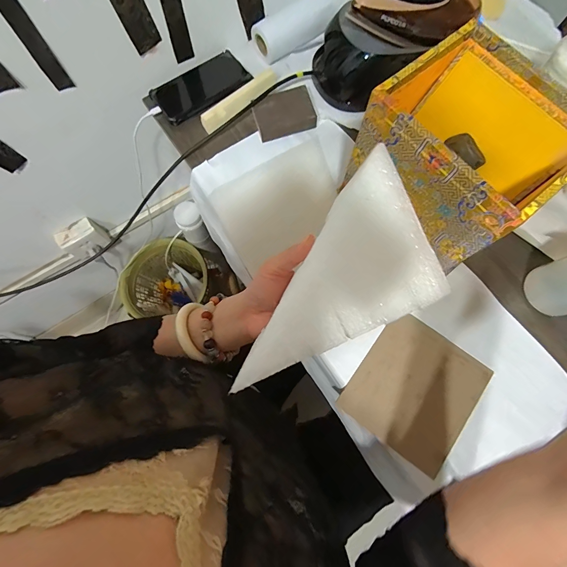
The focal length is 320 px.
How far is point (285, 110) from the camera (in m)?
0.536
